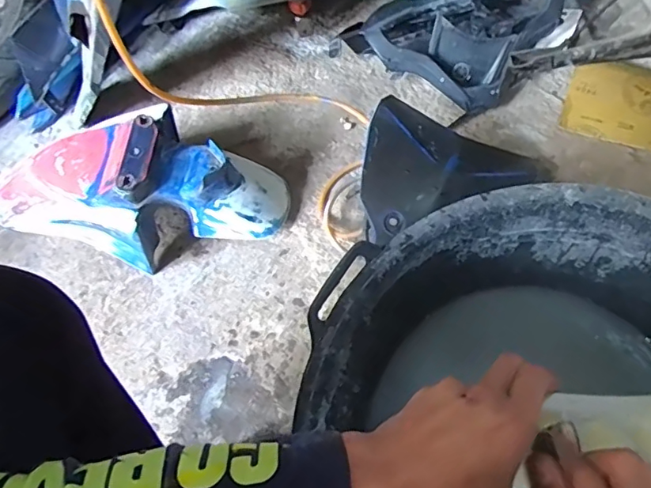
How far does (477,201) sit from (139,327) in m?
0.484

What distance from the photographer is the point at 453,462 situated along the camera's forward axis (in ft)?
0.914

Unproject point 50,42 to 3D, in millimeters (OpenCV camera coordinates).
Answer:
(-419, -308, 828)

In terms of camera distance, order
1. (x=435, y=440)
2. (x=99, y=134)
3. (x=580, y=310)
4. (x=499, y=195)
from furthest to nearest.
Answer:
(x=99, y=134) > (x=580, y=310) > (x=499, y=195) > (x=435, y=440)

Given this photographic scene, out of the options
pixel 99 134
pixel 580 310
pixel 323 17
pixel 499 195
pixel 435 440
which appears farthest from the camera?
pixel 323 17

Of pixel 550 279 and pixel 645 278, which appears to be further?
pixel 550 279

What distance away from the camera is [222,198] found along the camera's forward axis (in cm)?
69.8

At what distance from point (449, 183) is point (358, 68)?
31.4 cm

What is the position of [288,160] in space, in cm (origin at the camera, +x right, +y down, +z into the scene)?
(-5.8, -13.2, 83.2)

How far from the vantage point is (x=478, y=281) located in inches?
23.81

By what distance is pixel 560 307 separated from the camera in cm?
59.5

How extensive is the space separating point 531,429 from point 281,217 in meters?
0.519

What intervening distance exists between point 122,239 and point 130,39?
450mm

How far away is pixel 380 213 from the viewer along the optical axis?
67.5 cm

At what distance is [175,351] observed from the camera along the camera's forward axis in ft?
2.353

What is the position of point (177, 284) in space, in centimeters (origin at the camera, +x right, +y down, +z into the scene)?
(-20.8, 5.7, 76.1)

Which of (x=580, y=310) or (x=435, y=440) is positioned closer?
(x=435, y=440)

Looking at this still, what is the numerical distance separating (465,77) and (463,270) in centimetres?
36.4

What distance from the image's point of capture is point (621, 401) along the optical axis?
33.6 cm

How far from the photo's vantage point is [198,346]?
28.27 inches

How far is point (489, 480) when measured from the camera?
27.7cm

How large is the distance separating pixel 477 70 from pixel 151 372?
0.637 m

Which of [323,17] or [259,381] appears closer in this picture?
[259,381]
